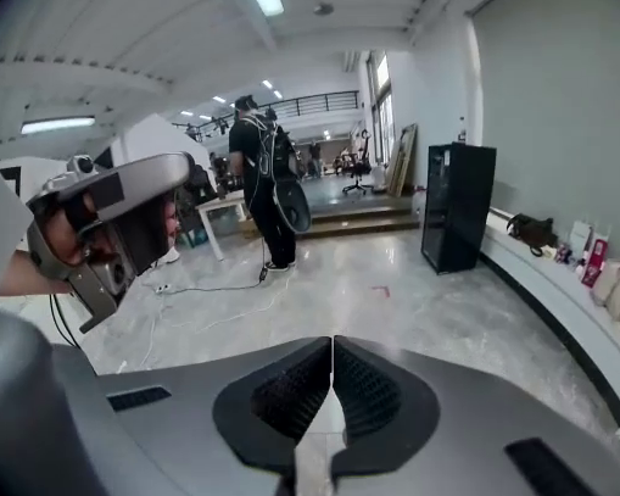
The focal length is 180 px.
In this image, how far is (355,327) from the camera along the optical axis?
3.625 feet

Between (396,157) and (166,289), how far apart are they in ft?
13.35

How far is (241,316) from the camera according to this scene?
1.38 m

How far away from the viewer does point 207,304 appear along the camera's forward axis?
1.58 metres

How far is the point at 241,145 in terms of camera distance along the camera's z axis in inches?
53.01

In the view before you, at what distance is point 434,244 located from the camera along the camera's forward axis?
4.582 ft

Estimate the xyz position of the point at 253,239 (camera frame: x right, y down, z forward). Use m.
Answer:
(-0.875, -0.131, 2.848)

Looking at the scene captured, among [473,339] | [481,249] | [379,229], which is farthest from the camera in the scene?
[379,229]

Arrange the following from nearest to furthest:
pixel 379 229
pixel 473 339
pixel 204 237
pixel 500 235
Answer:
pixel 473 339 → pixel 500 235 → pixel 379 229 → pixel 204 237

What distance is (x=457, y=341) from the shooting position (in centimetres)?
80.8

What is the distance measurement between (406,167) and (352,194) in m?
1.16

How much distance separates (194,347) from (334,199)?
10.009 ft

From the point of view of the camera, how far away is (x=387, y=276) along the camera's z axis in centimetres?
150.0

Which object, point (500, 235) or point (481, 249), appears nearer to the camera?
point (500, 235)

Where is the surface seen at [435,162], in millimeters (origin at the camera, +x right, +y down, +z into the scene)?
(978, -682, 1180)

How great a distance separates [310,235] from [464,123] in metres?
2.07

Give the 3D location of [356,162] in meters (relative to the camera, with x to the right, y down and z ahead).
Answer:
(0.884, -1.683, 3.343)

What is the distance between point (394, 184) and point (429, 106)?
1462mm

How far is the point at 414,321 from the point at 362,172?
3.05 meters

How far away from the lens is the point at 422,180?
2495mm

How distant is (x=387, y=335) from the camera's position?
990 millimetres

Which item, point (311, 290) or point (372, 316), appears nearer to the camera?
point (372, 316)

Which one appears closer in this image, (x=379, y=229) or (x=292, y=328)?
(x=292, y=328)
